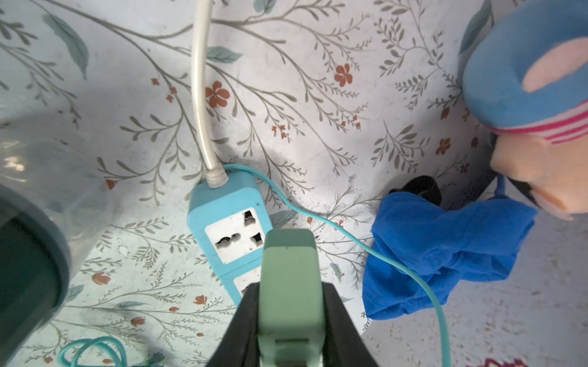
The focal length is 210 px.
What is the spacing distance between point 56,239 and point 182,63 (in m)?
0.104

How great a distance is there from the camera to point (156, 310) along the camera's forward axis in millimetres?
194

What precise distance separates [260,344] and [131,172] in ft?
0.440

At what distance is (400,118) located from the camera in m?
0.178

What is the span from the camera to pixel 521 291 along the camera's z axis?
233mm

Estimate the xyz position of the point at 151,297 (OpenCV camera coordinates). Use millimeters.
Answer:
(-127, 100, 186)

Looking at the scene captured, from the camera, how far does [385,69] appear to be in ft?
0.518

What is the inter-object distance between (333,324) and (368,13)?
0.562 feet

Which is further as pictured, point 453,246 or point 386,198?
point 386,198

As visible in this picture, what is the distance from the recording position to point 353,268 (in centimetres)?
24.1

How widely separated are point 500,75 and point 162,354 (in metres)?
0.372

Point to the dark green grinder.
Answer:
(28,269)

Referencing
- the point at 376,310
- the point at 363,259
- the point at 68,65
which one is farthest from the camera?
the point at 363,259

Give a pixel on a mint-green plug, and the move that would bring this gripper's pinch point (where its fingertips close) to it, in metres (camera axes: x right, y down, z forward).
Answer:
(288,254), offset (-0.002, -0.020, -0.006)

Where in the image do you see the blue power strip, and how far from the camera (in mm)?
[222,216], 132 mm

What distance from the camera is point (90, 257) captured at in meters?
0.157

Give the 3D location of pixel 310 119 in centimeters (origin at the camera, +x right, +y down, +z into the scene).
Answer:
(1.5, -4.3, 15.8)

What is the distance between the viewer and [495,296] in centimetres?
24.8

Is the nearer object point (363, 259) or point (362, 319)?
point (363, 259)

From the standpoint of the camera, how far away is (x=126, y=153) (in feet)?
0.446
